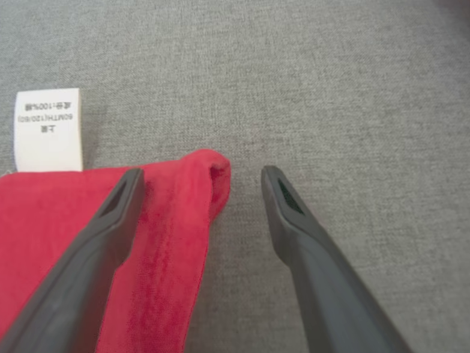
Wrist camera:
(1) What would you say the width of the label is? (in inches)
Solution: 1.0
(2) Please report the distance between the lens and the label. (in inches)
Solution: 4.6
